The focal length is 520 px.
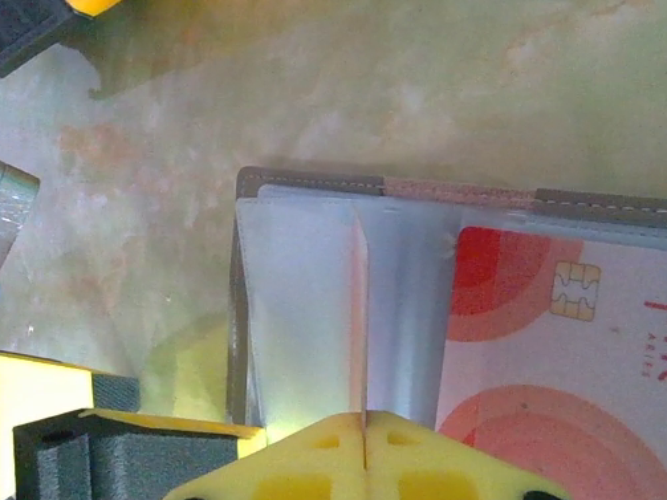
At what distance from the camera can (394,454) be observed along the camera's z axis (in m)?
0.074

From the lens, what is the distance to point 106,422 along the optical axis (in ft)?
0.403

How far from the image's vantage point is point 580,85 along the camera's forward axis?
0.360ft

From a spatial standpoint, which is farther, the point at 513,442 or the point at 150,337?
the point at 150,337

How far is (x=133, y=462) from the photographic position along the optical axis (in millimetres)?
116

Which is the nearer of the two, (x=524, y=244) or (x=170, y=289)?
(x=524, y=244)

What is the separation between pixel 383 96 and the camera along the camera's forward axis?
0.146 m

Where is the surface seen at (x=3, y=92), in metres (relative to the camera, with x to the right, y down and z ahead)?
(-0.232, -0.111, 0.367)

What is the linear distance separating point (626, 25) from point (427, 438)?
9.2 cm

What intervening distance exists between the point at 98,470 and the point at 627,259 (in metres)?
0.119

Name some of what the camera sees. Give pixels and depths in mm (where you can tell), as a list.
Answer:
- thin pale sheet [361,317]
- open card holder [305,303]: 147 mm
- red-marked credit card [590,370]: 101 mm

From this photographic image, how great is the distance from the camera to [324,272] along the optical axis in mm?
142

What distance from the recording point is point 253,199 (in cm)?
16.8

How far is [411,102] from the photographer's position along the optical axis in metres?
0.139

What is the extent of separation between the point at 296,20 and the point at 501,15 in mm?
74

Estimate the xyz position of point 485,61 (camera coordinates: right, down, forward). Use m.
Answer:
(0.038, -0.047, 0.125)

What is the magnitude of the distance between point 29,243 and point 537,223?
1.063 ft

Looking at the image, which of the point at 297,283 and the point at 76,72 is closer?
the point at 297,283
